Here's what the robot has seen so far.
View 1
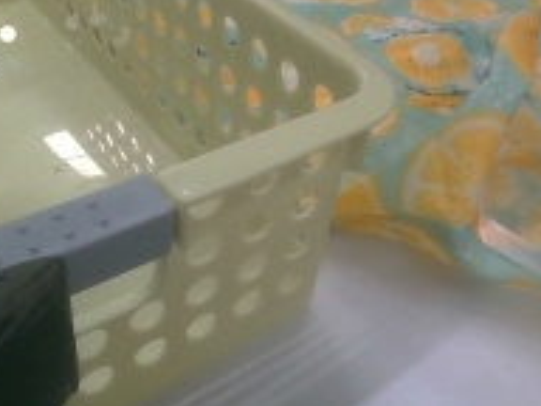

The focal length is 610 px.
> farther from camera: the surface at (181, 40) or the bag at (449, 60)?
bag at (449, 60)
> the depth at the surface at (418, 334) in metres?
0.197
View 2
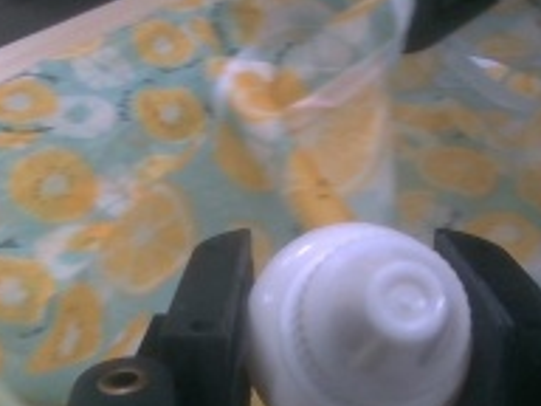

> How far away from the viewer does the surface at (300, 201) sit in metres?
0.181
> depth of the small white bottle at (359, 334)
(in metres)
0.071
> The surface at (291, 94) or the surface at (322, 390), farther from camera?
surface at (291, 94)
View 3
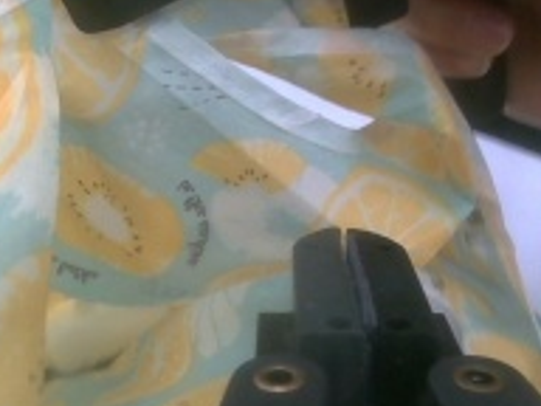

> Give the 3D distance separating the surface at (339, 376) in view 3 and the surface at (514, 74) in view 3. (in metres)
0.160
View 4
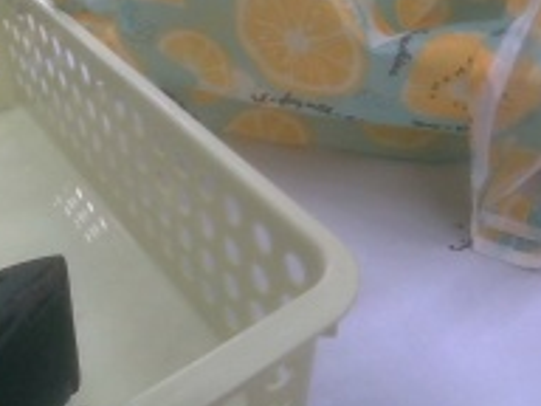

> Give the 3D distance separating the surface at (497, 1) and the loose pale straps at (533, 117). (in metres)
0.050
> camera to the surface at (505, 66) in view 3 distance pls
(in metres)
0.205
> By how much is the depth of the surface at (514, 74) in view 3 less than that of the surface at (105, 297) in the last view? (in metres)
0.041
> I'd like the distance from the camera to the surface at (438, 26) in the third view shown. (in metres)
0.182
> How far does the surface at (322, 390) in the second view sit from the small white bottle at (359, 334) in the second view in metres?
0.010
